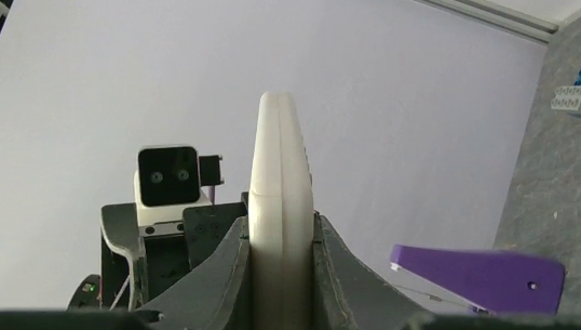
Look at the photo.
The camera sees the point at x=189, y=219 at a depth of 298 mm.
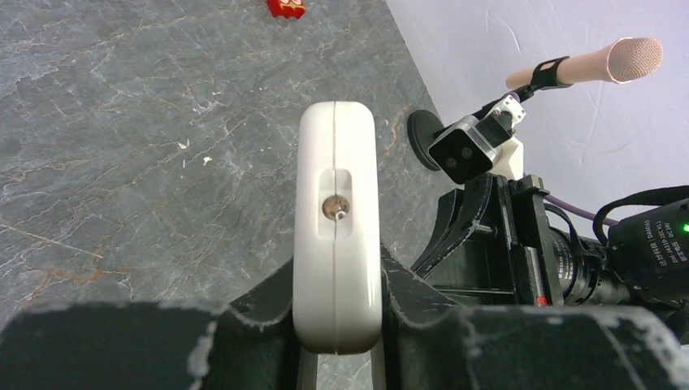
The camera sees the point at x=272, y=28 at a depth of 447 mm.
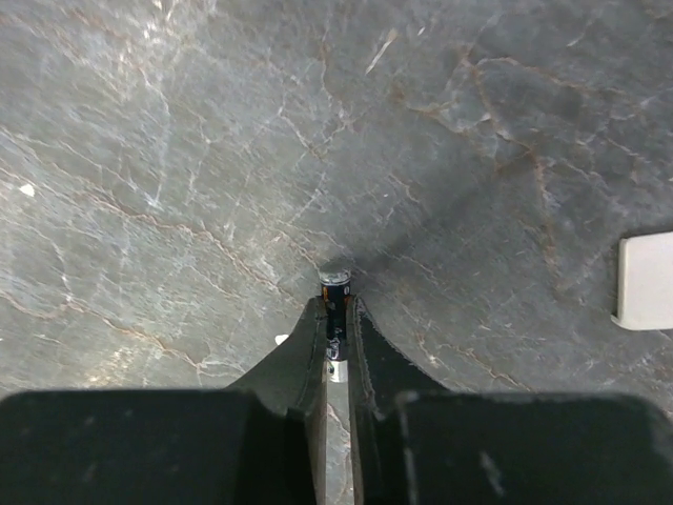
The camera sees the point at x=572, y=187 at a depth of 137 mm.
